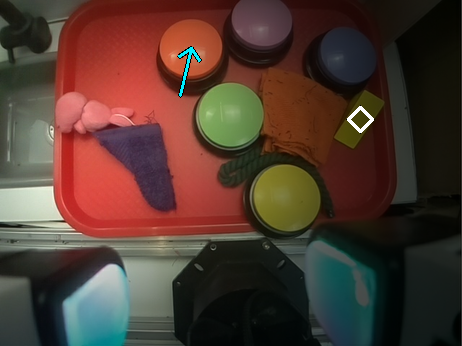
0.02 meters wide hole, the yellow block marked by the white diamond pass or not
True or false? false
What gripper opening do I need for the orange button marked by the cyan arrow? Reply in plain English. It measures about 0.07 meters.
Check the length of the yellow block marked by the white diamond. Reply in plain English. around 0.07 meters
